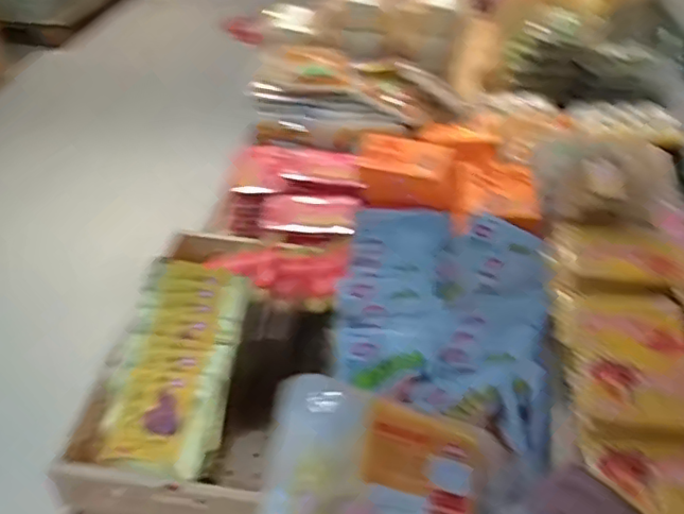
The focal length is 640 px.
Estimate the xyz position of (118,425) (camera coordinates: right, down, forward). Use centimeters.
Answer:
(-36.3, 27.3, 103.8)

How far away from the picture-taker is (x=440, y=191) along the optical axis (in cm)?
136.4

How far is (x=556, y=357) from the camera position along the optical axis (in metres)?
1.037

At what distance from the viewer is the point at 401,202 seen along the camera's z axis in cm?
142.8

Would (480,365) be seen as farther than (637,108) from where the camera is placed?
No

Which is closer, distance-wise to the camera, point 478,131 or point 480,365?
point 480,365

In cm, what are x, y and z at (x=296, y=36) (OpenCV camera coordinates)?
(-12.4, -60.0, 174.4)

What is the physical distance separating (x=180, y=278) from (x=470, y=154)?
2.339ft

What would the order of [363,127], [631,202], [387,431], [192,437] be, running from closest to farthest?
[387,431], [192,437], [631,202], [363,127]

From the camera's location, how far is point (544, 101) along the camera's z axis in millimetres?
1719

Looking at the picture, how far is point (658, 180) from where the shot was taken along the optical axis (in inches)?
61.72

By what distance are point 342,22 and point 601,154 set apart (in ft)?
2.599

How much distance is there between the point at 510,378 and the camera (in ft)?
3.396

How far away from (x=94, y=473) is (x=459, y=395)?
56.4 centimetres

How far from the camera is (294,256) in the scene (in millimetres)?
1288

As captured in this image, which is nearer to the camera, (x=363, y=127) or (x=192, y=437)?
(x=192, y=437)

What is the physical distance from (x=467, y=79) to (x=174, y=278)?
1.500 meters

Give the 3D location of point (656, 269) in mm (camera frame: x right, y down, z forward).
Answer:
(535, 21, 1087)

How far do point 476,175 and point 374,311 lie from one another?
42.4cm

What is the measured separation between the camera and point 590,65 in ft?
5.483

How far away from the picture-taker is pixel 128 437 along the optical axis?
1.025m

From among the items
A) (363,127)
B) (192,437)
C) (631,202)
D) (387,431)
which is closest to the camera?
(387,431)

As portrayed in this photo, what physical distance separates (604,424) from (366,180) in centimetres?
73.2
